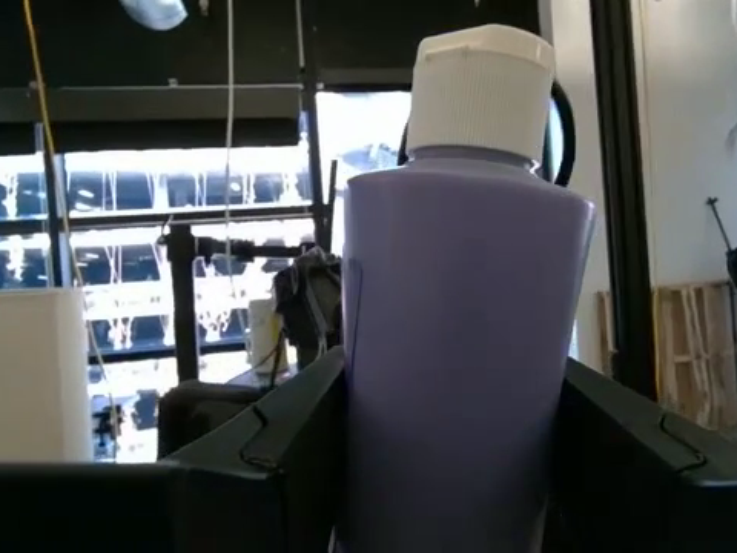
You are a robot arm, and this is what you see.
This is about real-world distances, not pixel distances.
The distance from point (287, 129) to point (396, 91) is 0.75 meters.
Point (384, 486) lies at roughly 0.08 meters from the camera.
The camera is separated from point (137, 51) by 2.91 meters.
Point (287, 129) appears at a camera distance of 3.12 meters.
